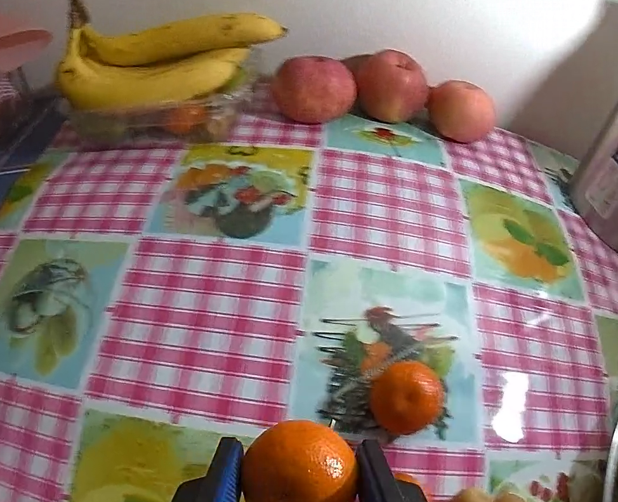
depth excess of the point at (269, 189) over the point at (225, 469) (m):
0.222
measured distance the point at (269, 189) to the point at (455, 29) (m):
0.278
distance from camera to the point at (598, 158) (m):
0.319
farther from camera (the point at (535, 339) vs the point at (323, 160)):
point at (323, 160)
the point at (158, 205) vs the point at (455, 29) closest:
point at (158, 205)
